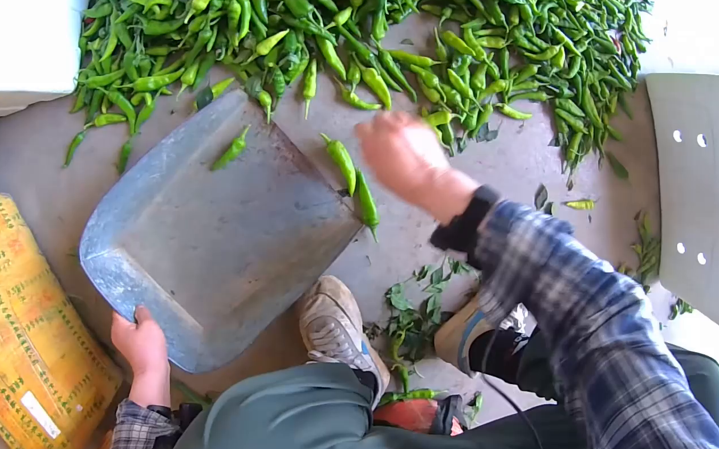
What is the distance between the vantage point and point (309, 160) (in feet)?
1.60

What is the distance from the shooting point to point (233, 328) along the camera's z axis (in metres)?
0.48

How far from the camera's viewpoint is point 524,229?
0.30m

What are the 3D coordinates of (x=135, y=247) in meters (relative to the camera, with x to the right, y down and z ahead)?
(-0.358, 0.024, 0.481)

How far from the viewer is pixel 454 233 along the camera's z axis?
354 millimetres

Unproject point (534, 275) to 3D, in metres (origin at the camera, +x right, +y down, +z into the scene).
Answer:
(0.158, 0.039, 0.284)

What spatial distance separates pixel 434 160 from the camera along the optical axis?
37.0 centimetres

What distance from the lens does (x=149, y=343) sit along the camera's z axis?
1.150ft

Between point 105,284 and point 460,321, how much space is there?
55.1cm

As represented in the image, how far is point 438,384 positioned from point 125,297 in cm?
56.8

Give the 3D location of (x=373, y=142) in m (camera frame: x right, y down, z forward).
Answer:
(0.016, -0.092, 0.387)

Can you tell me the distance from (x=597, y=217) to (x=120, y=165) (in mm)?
856

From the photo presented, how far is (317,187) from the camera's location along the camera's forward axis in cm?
49.9

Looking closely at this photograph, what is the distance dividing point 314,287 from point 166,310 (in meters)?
0.23

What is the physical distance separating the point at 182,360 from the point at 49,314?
10.91 inches

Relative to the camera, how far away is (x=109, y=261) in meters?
0.41

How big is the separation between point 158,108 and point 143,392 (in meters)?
0.39

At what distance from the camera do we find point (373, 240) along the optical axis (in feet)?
1.75
